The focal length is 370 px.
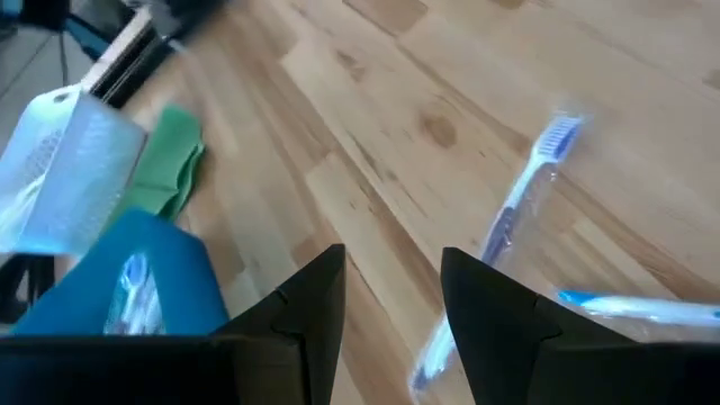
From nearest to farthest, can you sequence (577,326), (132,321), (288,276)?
(577,326) < (288,276) < (132,321)

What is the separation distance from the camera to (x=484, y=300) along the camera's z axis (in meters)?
0.076

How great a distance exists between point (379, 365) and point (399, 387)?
0.018m

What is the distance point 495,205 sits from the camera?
23.1 centimetres

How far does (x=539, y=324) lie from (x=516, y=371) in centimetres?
1.0

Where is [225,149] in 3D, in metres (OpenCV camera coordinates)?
(-0.144, -0.060, 0.382)

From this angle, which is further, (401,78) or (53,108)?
(53,108)

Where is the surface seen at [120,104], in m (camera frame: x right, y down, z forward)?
(-0.357, -0.151, 0.534)

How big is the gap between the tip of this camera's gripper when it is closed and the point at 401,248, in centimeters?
14.4

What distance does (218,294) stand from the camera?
12.48 inches

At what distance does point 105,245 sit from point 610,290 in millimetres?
382

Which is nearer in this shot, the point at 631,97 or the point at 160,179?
the point at 631,97

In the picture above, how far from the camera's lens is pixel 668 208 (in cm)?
18.7

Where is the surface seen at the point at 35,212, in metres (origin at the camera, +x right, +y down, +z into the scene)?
(-0.330, 0.006, 0.363)

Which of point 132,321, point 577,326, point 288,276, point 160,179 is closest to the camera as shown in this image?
point 577,326

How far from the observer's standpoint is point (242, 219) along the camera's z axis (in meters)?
0.337

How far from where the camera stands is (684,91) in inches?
7.86

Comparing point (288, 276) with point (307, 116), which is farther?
point (307, 116)

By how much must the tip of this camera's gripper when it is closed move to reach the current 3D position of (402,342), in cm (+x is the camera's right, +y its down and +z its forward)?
(1.5, 6.8, 12.2)

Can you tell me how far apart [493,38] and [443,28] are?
4.5cm

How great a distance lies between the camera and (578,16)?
0.242m

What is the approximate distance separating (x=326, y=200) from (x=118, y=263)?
0.216 metres

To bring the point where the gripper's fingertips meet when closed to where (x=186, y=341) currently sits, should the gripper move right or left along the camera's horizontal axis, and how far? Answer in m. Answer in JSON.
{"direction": "left", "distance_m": 0.027}

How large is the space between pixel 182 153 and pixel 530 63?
35.3cm

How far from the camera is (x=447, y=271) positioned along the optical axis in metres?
0.098

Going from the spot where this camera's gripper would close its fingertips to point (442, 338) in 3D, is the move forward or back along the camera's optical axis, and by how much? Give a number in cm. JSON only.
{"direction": "forward", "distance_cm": 11.0}

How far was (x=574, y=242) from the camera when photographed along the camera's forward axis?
0.203 metres
